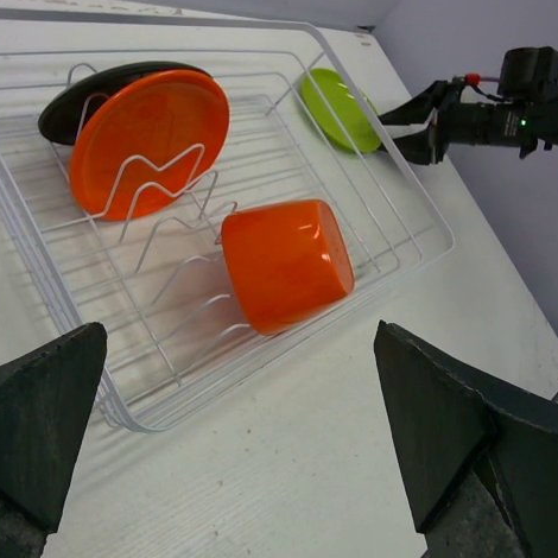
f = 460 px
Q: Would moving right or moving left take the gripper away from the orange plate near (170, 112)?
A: Right.
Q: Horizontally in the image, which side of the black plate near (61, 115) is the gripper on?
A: Right.
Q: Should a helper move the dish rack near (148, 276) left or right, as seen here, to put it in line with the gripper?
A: Right.
